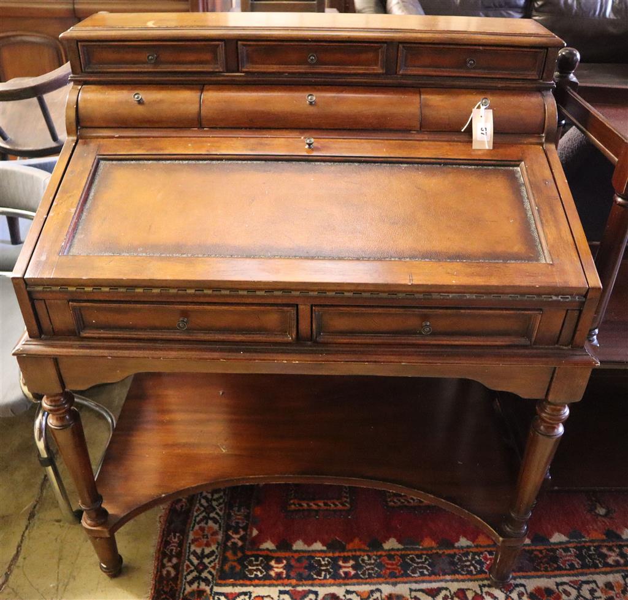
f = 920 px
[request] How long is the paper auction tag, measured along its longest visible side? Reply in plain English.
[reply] 0.08 m.
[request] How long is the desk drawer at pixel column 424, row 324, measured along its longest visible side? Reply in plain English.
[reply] 0.37 m.
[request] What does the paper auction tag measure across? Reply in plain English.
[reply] The paper auction tag: about 0.04 m.
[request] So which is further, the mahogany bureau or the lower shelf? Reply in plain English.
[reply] The lower shelf lies farther out.
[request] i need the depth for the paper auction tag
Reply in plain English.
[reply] 1.64 m.
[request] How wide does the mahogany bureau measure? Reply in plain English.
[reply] roughly 0.97 m
